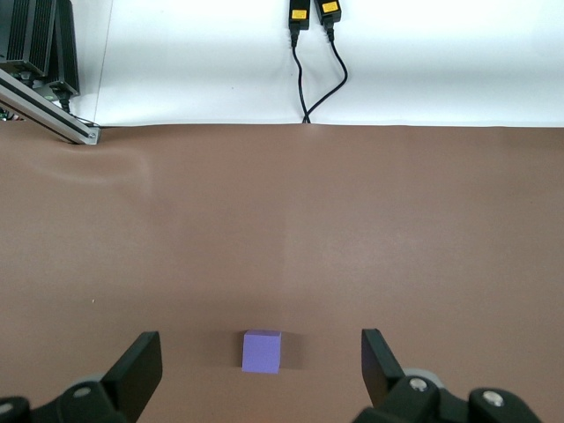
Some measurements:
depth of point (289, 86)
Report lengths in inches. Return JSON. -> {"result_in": 28.4}
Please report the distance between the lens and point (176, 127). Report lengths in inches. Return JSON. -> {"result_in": 28.3}
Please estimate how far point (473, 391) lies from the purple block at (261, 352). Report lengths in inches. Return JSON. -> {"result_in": 20.1}
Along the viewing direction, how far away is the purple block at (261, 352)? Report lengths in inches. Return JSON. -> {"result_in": 22.4}
